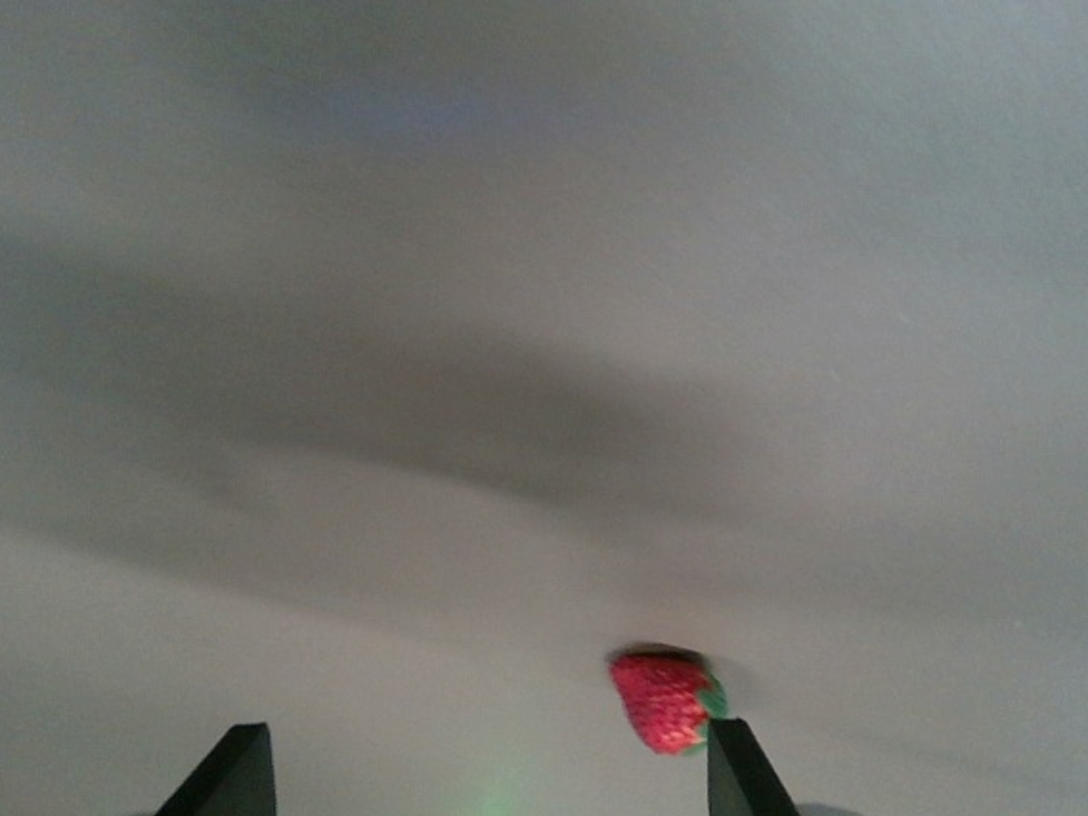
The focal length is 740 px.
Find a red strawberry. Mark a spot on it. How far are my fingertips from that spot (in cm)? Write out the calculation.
Where the fingertips would meet: at (491, 730), depth ≈ 16.4 cm
Red strawberry: at (670, 688), depth ≈ 24.2 cm
Ahead = object depth - fingertip depth = 24.2 - 16.4 = 7.8 cm
Right of the fingertips ≈ 5.3 cm
Down from the fingertips ≈ 1.5 cm
Distance = √(ahead² + right² + down²) = √(7.8² + 5.3² + 1.5²) = 9.5 cm
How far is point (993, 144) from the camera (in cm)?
14.0
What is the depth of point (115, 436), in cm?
22.4
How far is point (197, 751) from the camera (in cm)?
33.9
